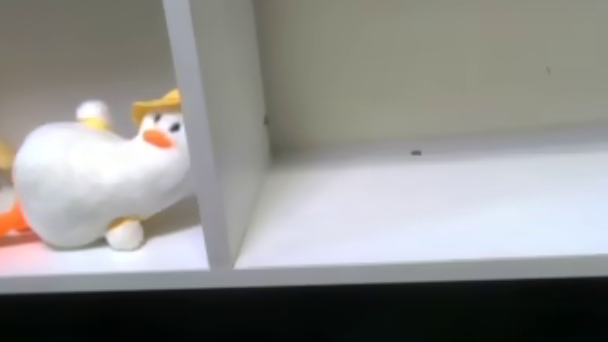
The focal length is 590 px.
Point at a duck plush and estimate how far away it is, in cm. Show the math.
Location: (100, 181)
Edge pixels: (58, 123), (74, 246)
Apparent size = √((74 − 58)² + (246 − 123)²) = 124 px
True size ≈ 7.6 cm
Depth = focal length × true size / apparent size = 590 × 7.6 / 124 = 36.2 cm
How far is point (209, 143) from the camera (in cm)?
30.0
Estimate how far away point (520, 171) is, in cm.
39.0
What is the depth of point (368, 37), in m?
0.441
